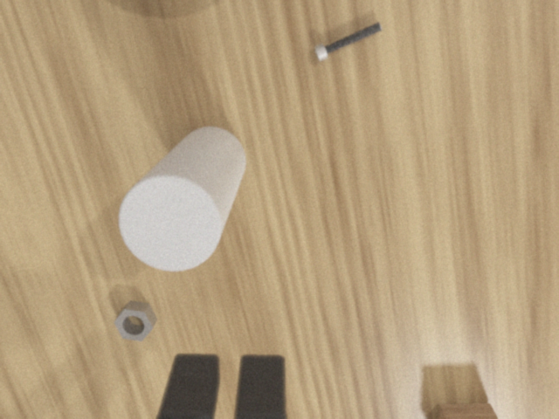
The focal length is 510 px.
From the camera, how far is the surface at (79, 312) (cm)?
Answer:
about 24.5 centimeters
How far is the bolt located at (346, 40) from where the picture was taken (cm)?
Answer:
about 19.7 centimeters
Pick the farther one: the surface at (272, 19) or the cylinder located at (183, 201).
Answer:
the surface at (272, 19)
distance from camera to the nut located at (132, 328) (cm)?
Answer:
about 24.2 centimeters
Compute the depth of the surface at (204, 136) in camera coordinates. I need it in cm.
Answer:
about 19.3 centimeters
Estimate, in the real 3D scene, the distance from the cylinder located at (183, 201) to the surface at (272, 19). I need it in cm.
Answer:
about 9.5 centimeters
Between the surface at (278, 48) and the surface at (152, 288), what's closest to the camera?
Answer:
the surface at (278, 48)
